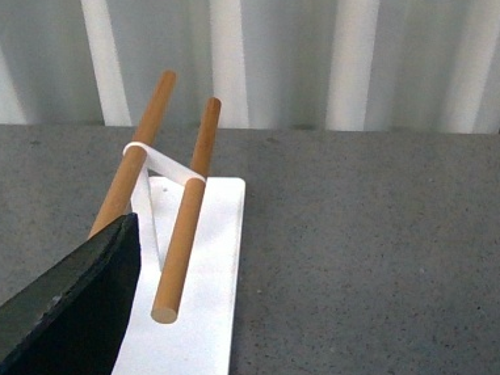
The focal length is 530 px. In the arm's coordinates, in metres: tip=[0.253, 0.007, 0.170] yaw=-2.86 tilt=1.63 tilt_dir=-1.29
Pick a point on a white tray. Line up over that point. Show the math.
White tray: pixel (172, 367)
Going straight down, the gripper lands: below the picture
Gap right in the picture ≈ -0.093 m
Gap up in the picture ≈ 0.185 m
Picture right, in the arm's axes = (cos(yaw), sin(yaw)) = (cos(-2.86), sin(-2.86)) = (-0.961, -0.278)
Picture up, in the arm's axes = (-sin(yaw), cos(yaw)) = (0.278, -0.961)
Move = gap right × picture right + gap up × picture up = -0.093 × (-0.961, -0.278) + 0.185 × (0.278, -0.961) = (0.141, -0.152) m
Goal = tip + move = (0.253, 0.007) + (0.141, -0.152) = (0.394, -0.145) m
Distance to move = √(0.141² + (-0.152)²) = 0.207 m
Already lined up (within 0.02 m)? 0.207 ≥ 0.02, so no
